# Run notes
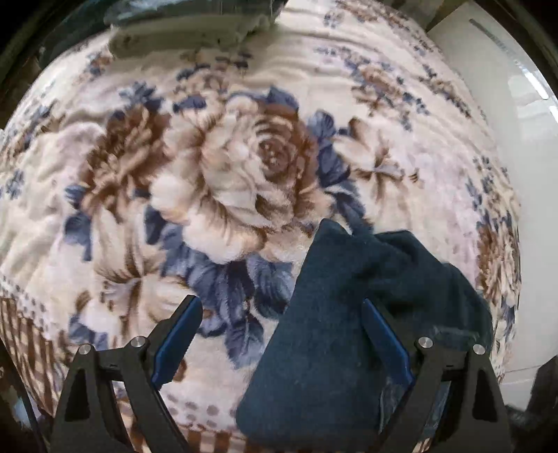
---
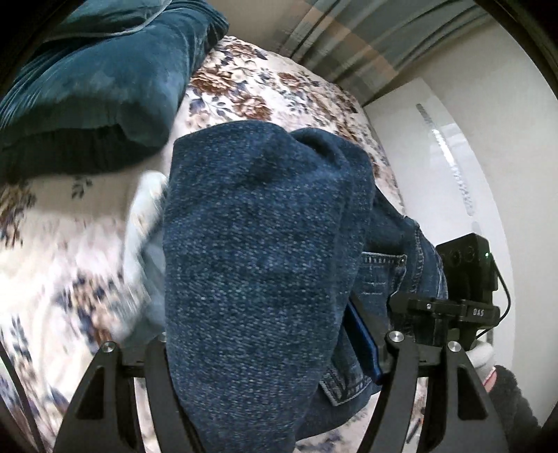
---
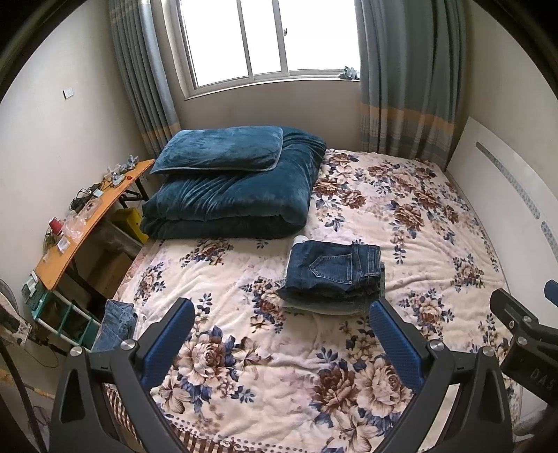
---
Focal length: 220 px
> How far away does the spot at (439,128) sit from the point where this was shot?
106.2 centimeters
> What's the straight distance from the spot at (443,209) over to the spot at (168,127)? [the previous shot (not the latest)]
107.9 centimeters
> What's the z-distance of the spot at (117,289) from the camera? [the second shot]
26.9 centimeters
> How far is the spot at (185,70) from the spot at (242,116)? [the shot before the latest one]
20.9 centimeters
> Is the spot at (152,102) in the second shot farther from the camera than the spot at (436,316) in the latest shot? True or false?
false
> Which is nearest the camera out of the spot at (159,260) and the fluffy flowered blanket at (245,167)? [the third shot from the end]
the spot at (159,260)
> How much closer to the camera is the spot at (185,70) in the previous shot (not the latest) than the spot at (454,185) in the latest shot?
69.7 centimeters
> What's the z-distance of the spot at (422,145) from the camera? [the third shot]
124.6 centimeters
